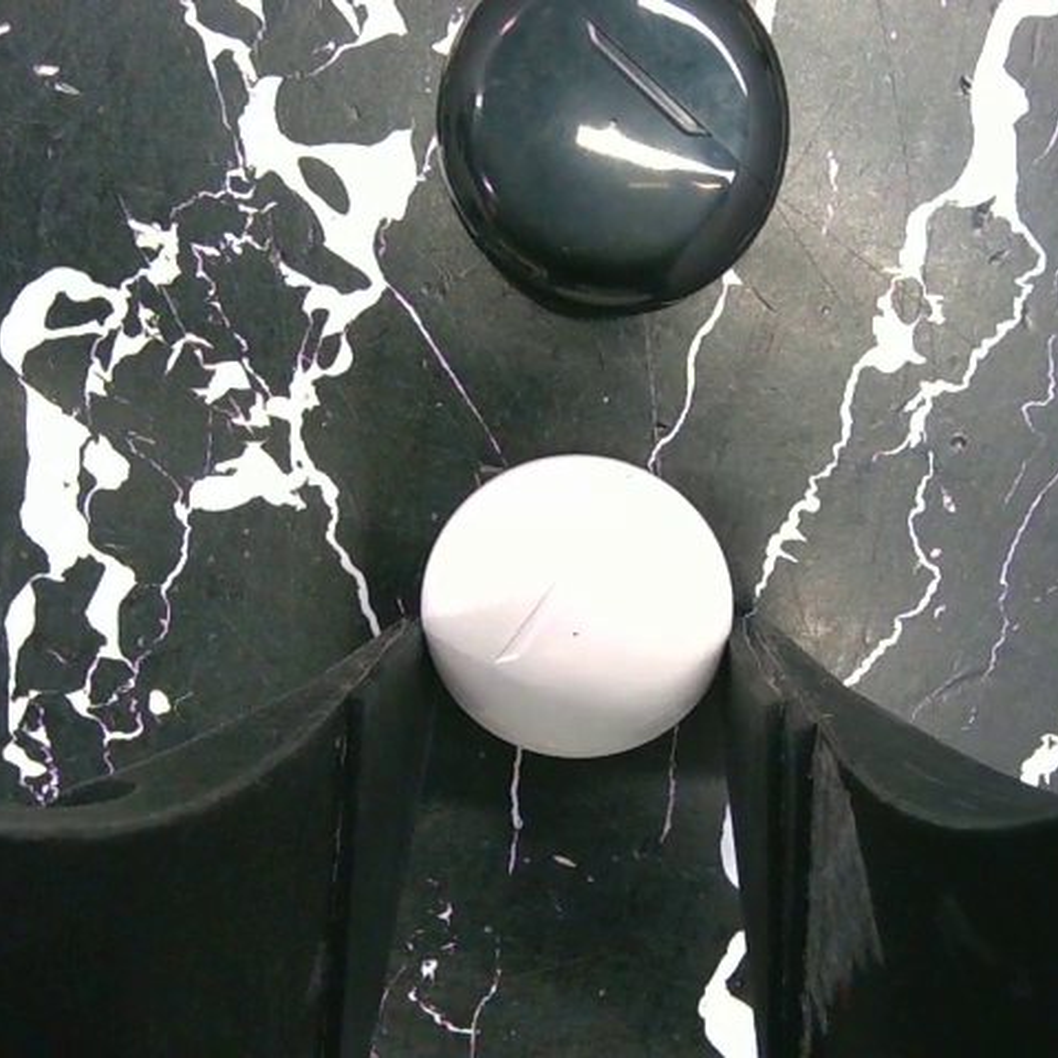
[request] Determine the distance from the round black plastic puck at (613, 131) to the smooth round white puck at (574, 596).
[reply] 2.6 inches.
[request] Would you mind estimating how wide the smooth round white puck at (574, 596) is?
[reply] 1.9 inches.
[request] Let me know the depth of the round black plastic puck at (613, 131).
[reply] 4.5 inches.
